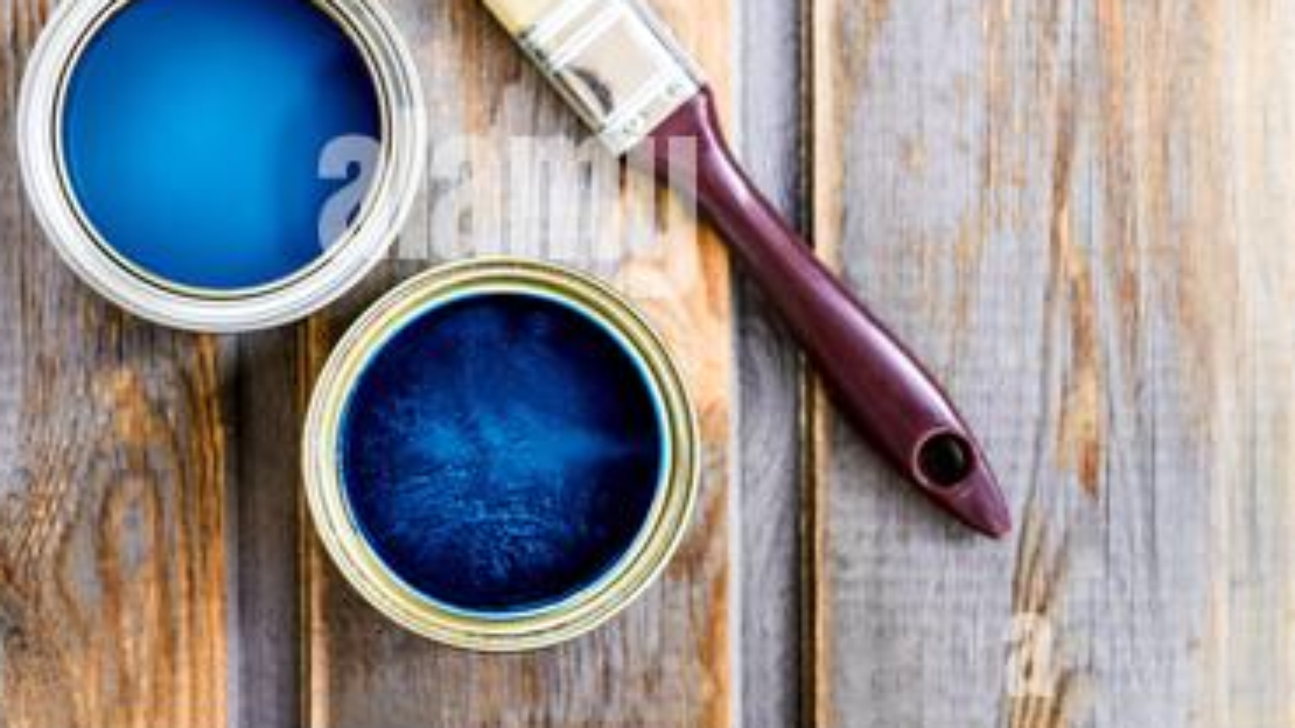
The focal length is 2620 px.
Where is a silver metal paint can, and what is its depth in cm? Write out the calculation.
Location: (383, 173)
Edges: (19, 110), (425, 152)
Apparent size = sqrt((425 - 19)**2 + (152 - 110)**2) = 408 px
True size ~ 10.1 cm
Distance from the camera = focal length * true size / apparent size = 2620 * 10.1 / 408 = 64.9 cm
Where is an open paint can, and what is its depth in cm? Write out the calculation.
Location: (222, 131)
Edges: (22, 85), (421, 176)
Apparent size = sqrt((421 - 22)**2 + (176 - 85)**2) = 409 px
True size ~ 10.2 cm
Distance from the camera = focal length * true size / apparent size = 2620 * 10.2 / 409 = 65.3 cm
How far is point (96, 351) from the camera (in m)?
0.69
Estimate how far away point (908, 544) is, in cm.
70.0
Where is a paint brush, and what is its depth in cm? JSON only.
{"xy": [684, 120], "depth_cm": 68.2}
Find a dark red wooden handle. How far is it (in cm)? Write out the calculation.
Location: (838, 330)
Edges: (670, 117), (1002, 533)
Apparent size = sqrt((1002 - 670)**2 + (533 - 117)**2) = 532 px
True size ~ 13.9 cm
Distance from the camera = focal length * true size / apparent size = 2620 * 13.9 / 532 = 68.5 cm
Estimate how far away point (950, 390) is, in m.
0.70
